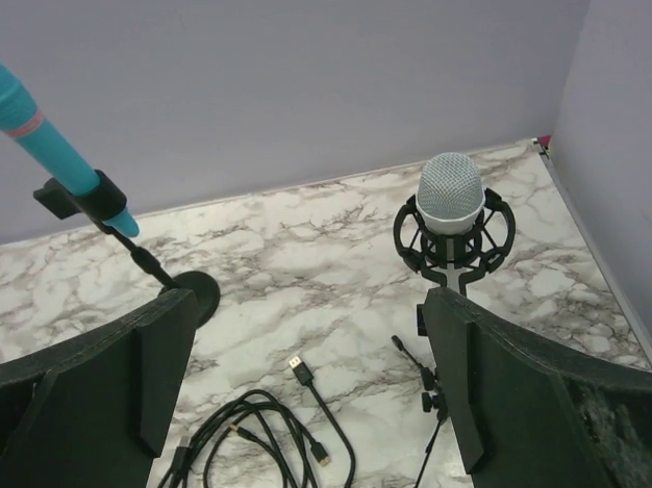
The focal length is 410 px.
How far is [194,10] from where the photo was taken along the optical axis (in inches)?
20.77

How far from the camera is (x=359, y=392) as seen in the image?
0.533 meters

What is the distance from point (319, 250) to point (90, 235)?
1.601 feet

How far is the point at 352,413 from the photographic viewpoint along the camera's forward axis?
520mm

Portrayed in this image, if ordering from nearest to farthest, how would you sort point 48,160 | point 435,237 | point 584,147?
point 435,237 < point 48,160 < point 584,147

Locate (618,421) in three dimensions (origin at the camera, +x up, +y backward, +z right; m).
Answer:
(-0.023, -0.051, 0.037)

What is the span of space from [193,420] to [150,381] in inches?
20.07

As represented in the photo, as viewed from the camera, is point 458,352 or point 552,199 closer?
point 458,352

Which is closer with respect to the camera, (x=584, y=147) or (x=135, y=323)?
(x=135, y=323)

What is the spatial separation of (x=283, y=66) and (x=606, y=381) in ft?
2.015

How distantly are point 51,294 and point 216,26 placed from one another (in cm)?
56.8

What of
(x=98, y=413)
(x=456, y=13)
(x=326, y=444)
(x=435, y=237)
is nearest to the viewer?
(x=98, y=413)

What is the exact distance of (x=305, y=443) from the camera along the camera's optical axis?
1.668 feet

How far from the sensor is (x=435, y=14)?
548 mm

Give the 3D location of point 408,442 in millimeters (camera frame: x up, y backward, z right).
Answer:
(-239, -487, 99)

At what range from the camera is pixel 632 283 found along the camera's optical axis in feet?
1.760

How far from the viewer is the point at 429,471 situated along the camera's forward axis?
0.465 m

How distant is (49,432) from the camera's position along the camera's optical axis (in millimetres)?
71

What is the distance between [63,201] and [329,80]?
0.397 metres

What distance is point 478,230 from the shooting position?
0.311 metres

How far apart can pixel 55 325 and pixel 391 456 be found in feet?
1.976

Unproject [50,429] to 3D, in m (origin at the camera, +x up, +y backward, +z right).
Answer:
(-0.033, -0.071, -0.049)
